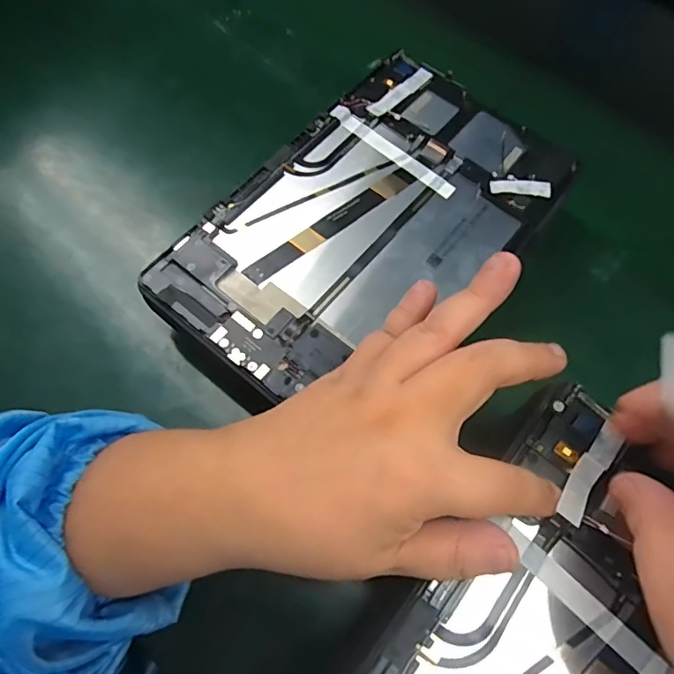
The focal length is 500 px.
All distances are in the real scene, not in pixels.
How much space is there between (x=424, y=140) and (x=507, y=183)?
59 mm

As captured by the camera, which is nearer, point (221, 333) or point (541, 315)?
point (221, 333)

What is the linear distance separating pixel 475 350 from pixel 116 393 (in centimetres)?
21.6

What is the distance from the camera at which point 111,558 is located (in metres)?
0.187

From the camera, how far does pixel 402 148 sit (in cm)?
31.2

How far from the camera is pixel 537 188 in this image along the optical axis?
301mm

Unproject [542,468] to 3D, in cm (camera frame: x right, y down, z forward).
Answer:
(8.6, 5.5, 20.8)

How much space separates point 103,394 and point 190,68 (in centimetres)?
29.8

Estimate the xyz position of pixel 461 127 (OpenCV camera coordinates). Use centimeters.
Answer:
(8.0, -13.5, 32.1)

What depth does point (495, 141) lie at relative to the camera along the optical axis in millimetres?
316

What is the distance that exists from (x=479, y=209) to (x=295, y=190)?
11.1 centimetres

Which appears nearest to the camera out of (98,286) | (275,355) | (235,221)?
(275,355)

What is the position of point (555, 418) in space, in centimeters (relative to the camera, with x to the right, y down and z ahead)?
(9.5, 3.6, 21.7)

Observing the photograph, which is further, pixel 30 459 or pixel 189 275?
pixel 189 275

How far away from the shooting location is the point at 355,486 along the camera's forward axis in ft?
0.553

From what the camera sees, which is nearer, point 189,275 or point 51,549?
point 51,549

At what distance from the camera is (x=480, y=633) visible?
0.603ft

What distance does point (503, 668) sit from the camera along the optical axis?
0.180 metres

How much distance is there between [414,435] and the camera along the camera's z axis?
0.173m

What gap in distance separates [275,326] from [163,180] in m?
0.169

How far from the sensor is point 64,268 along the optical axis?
323 mm

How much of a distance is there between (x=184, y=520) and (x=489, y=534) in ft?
0.366

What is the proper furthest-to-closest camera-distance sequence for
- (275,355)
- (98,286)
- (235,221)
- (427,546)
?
(98,286) > (235,221) > (275,355) > (427,546)
